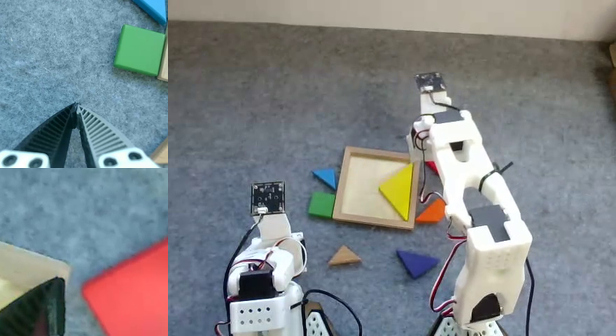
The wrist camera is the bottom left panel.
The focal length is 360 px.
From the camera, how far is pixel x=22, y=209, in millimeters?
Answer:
About 131 mm.
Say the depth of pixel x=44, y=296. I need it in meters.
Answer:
About 0.111 m.
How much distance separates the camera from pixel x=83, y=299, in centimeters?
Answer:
About 13.9 cm.
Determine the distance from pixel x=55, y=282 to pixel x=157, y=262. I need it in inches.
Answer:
About 1.5 in.
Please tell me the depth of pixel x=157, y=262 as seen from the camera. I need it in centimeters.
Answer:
About 12.6 cm.
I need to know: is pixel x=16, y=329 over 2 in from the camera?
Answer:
Yes.
